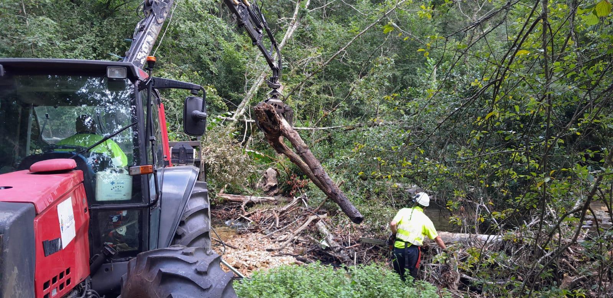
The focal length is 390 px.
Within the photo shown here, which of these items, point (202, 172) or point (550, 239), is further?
point (202, 172)

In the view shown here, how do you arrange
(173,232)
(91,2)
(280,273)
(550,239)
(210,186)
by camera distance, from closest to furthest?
(550,239) < (173,232) < (280,273) < (210,186) < (91,2)

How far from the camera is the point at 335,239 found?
7711 mm

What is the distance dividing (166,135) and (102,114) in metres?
1.78

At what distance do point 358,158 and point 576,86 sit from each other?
5.40 meters

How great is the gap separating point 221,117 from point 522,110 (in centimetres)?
861

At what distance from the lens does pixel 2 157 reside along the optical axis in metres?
2.92

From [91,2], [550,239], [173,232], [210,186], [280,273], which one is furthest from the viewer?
[91,2]

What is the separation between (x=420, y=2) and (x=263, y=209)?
10.7 metres

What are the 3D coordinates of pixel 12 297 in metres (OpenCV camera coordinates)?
(-1.54, 0.77, 2.06)

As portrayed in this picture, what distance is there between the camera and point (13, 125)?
116 inches

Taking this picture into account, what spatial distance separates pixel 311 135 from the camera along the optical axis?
12.0 metres

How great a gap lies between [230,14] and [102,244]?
17.6m

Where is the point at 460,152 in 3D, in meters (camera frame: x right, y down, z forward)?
(1.42, 0.04, 3.62)

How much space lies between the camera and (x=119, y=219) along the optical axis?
123 inches

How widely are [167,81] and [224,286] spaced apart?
1856mm

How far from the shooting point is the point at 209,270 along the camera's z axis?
2.85 metres

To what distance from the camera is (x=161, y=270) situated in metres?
2.65

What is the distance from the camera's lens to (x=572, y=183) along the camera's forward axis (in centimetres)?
293

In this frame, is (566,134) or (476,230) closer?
(566,134)

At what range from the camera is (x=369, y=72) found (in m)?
13.4

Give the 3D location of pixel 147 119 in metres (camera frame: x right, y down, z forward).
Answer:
(-1.26, -0.23, 3.12)

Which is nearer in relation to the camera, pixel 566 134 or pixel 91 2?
pixel 566 134
